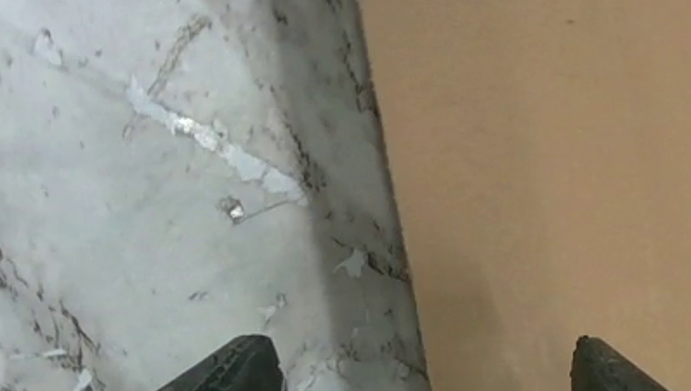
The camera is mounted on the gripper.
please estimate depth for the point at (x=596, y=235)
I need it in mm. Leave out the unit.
179
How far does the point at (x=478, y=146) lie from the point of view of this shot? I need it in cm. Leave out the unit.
17.4
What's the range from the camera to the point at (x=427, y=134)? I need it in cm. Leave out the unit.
17.3
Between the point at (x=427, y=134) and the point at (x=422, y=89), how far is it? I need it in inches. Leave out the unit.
0.4
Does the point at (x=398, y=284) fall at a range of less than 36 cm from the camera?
yes
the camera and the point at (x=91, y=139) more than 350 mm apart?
no
